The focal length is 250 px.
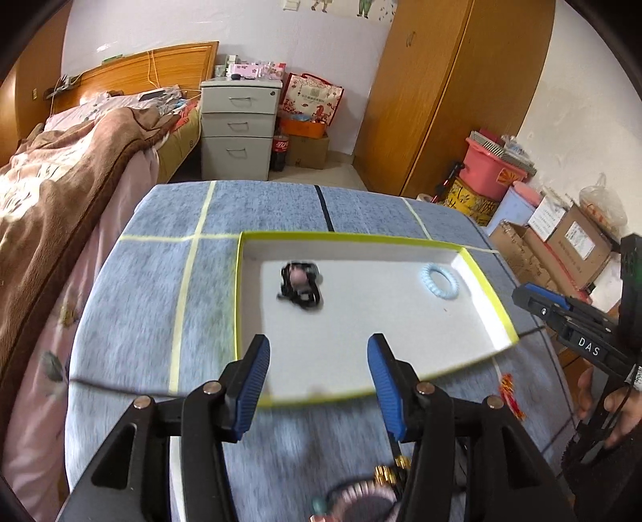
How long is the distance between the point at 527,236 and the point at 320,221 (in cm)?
90.5

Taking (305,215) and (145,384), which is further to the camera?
(305,215)

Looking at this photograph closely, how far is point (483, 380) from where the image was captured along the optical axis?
0.197 metres

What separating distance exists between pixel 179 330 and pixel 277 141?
4.533 ft

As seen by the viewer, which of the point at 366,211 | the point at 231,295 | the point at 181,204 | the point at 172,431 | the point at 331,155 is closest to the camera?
the point at 172,431

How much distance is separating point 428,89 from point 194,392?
1.206m

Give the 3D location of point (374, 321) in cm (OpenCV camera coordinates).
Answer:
(5.2, 4.1, 21.9)

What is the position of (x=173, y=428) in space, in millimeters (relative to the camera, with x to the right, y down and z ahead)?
(-49, 51, 61)

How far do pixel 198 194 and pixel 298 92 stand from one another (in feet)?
4.364

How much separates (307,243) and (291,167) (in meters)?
1.437

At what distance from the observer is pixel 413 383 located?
0.079m

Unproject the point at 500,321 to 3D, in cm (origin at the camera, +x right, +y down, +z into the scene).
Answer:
(21.3, 5.3, 22.5)

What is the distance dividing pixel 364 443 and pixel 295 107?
1.598 meters

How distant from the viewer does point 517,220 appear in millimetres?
752

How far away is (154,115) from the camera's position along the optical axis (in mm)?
776

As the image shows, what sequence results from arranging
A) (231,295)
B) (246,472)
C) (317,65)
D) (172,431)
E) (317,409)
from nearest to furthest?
(172,431) < (246,472) < (317,409) < (231,295) < (317,65)

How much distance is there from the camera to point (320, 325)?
0.206 metres

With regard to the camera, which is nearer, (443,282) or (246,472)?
(246,472)

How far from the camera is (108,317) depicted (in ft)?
0.514

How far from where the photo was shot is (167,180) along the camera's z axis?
0.776 metres

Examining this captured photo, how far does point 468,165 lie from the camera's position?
0.891 metres

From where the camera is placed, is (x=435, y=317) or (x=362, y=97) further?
(x=362, y=97)

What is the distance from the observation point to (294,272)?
0.707 ft
